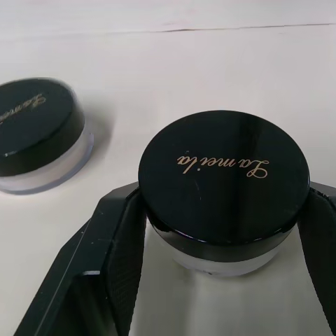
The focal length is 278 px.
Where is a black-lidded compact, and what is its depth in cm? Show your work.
Position in the image: (224, 189)
Opposite edges: (144, 152), (292, 226)
Size in the image = sqrt((292 - 144)**2 + (226 - 152)**2) = 165 px
Physical size ~ 4.9 cm
Distance from the camera = focal length * physical size / size in the image = 278 * 4.9 / 165 = 8.3 cm
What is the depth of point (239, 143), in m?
0.091
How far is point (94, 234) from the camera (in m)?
0.065
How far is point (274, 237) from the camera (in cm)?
7.2
